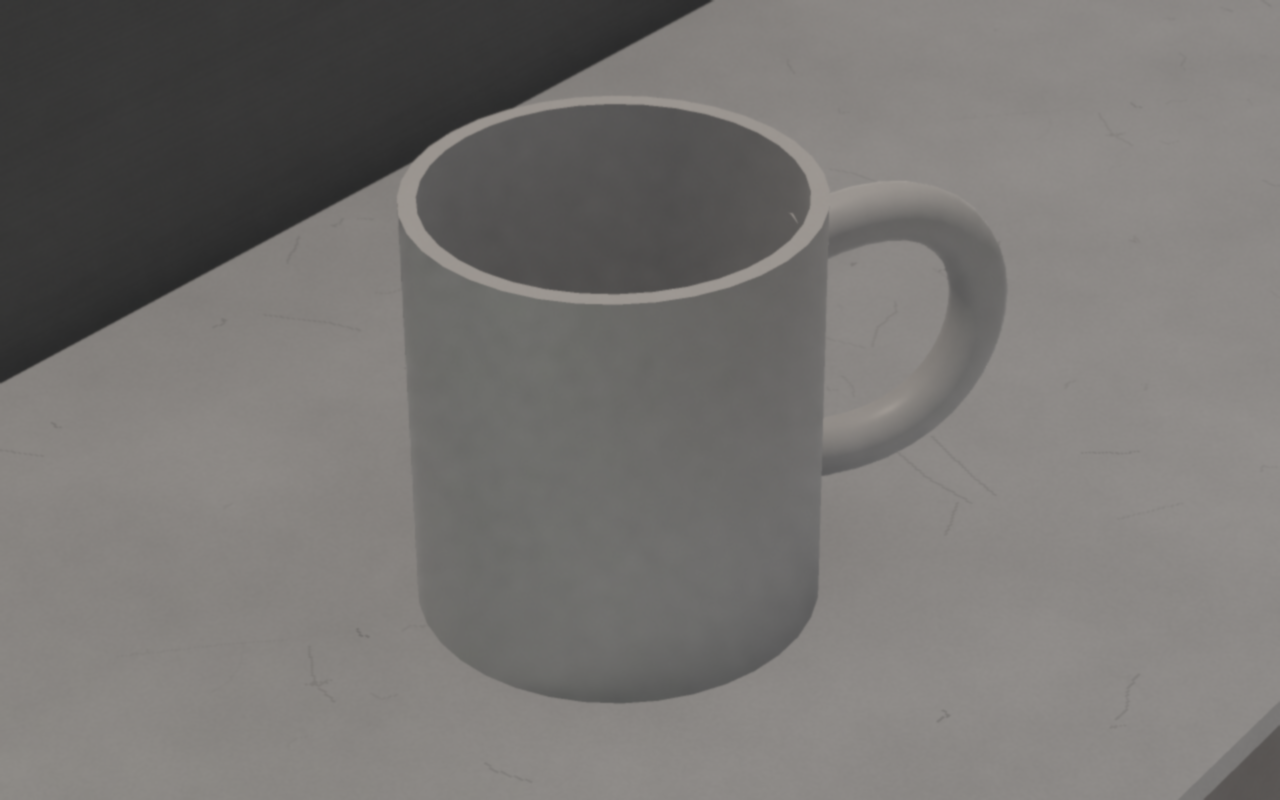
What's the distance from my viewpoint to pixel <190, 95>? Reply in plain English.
Close to 61.4 cm.
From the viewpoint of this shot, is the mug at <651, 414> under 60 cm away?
yep
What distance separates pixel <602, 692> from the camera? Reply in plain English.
Maybe 51.6 cm.
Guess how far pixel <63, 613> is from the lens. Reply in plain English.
53.9 cm or so.
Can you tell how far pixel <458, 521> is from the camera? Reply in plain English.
It's about 51.1 cm away.
